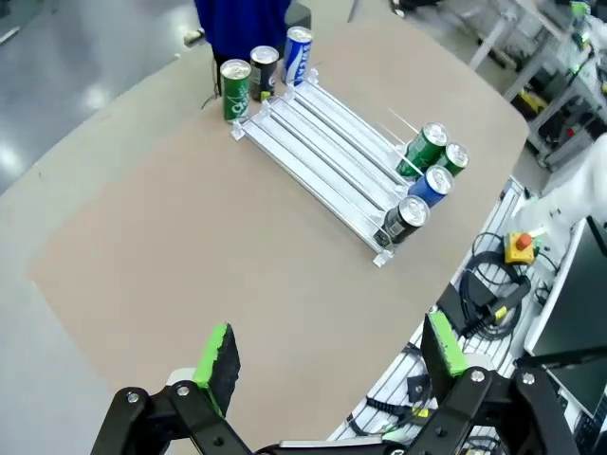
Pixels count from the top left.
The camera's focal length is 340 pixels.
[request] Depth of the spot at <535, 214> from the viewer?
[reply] 81 centimeters
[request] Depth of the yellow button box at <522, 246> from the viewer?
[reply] 76 centimeters
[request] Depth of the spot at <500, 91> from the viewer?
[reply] 226 centimeters
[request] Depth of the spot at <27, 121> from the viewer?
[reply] 151 centimeters
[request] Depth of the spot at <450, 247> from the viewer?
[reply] 65 centimeters
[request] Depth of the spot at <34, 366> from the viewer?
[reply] 108 centimeters
